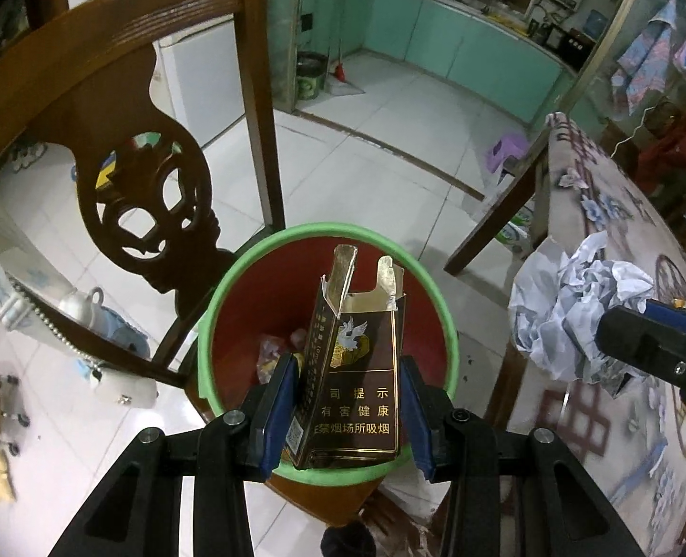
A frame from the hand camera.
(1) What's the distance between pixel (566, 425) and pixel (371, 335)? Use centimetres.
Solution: 19.8 cm
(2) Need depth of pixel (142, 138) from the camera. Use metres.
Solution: 0.225 m
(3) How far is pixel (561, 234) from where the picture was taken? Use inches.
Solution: 11.0 in
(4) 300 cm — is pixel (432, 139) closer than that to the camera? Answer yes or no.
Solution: Yes
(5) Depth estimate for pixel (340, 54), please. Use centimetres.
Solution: 187.0 cm
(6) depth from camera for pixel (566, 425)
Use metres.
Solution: 0.161 m
